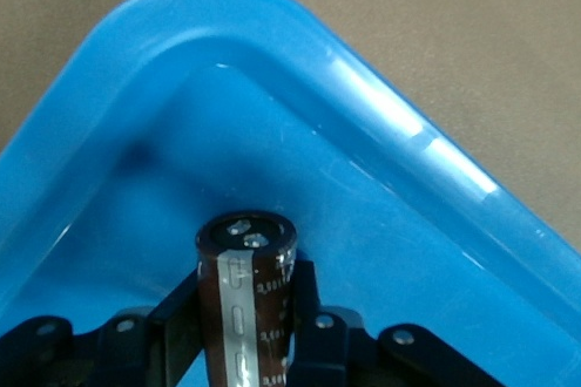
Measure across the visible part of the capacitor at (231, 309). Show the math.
Physical span ≈ 2.5 cm
Endpoints: (201, 309), (289, 309)
Apparent span = 289 - 201 = 88 px
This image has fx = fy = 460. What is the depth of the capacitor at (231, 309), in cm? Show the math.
Distance from the camera = focal length × physical span / apparent span = 460 × 2.5 / 88 = 13.1 cm
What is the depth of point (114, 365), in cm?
9.6
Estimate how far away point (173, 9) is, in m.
0.101
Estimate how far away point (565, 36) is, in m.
0.150
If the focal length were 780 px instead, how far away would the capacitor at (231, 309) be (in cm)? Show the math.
Distance from the camera = focal length × physical span / apparent span = 780 × 2.5 / 88 = 22.2 cm
